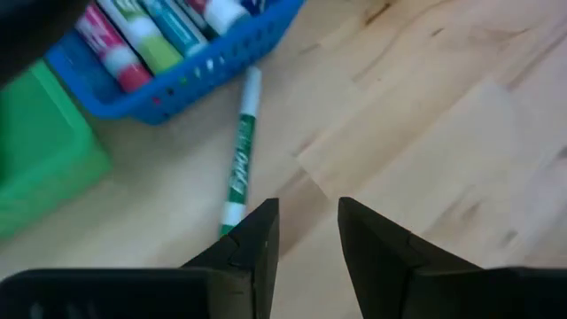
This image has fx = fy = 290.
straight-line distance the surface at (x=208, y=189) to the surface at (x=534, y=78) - 23.5 centimeters
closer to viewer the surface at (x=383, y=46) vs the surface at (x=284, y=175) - The surface at (x=284, y=175)
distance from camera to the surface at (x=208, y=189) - 15.5 centimeters
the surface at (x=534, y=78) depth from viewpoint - 20.2 centimeters
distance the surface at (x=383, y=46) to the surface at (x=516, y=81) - 9.9 centimeters
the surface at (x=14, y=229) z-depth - 13.1 centimeters
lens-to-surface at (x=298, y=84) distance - 17.7 centimeters
